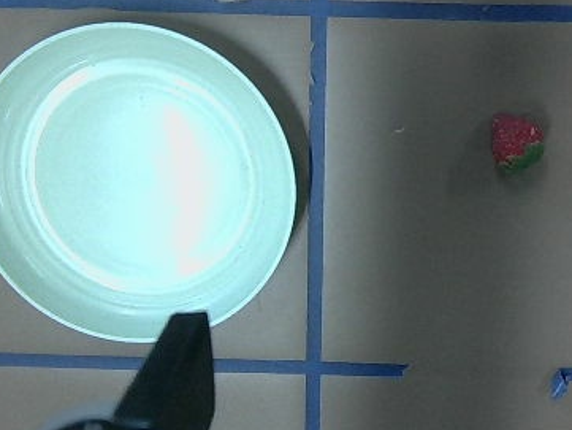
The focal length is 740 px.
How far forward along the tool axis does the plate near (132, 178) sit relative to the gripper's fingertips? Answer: Around 298 millimetres forward.
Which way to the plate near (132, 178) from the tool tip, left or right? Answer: Left!
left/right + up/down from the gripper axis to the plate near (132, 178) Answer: It's 172 millimetres left and 40 millimetres down.
